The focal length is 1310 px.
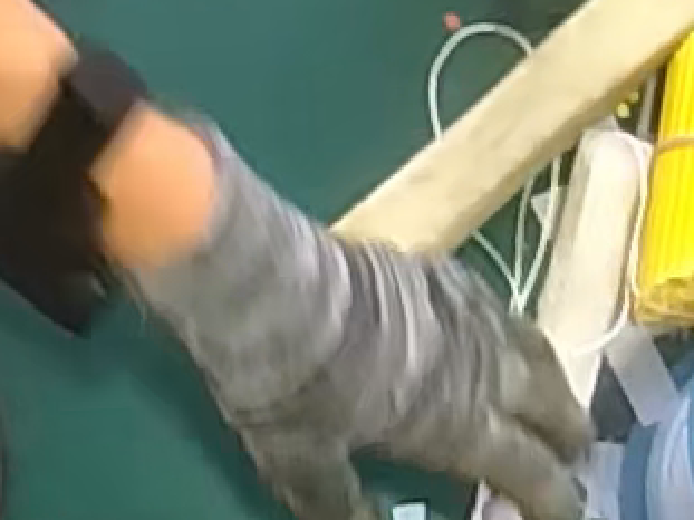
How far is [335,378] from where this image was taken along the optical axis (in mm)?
375

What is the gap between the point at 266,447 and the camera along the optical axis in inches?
15.23

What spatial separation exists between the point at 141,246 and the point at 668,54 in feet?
0.946

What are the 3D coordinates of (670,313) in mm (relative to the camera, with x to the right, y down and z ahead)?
(132, 22, 534)

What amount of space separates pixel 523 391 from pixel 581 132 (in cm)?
17.5

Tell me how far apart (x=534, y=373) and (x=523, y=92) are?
161 mm

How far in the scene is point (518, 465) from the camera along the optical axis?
406 millimetres

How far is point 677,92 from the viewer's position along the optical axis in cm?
54.9

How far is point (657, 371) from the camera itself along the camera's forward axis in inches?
21.36

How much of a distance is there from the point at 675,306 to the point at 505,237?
3.17 inches

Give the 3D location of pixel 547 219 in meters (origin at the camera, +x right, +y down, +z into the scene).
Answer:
(0.087, -0.016, 0.569)

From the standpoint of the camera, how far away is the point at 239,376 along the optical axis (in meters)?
0.370

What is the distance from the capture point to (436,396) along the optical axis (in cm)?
39.4

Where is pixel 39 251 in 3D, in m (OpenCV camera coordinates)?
(-0.088, -0.002, 0.381)

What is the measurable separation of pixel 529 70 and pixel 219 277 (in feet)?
0.796

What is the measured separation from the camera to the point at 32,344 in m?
0.555

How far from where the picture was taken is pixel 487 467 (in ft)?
1.319
